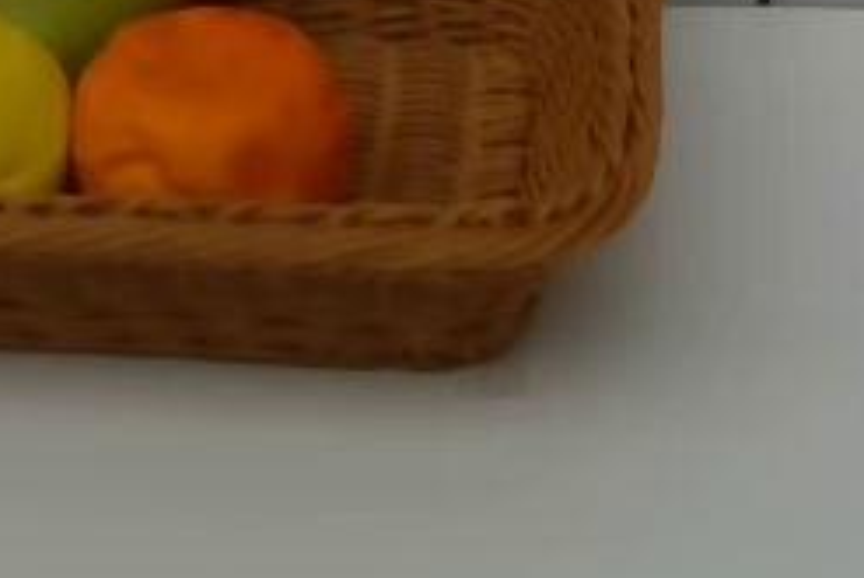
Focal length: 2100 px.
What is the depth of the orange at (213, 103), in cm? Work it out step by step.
Real size: about 7.2 cm
Opposite edges: (76, 98), (349, 108)
Size in the image = sqrt((349 - 76)^2 + (108 - 98)^2) = 273 px
Distance = focal length * real size / size in the image = 2100 * 7.2 / 273 = 55.4 cm
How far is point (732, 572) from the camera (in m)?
0.510
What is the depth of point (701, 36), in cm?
67.0
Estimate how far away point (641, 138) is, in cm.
51.2
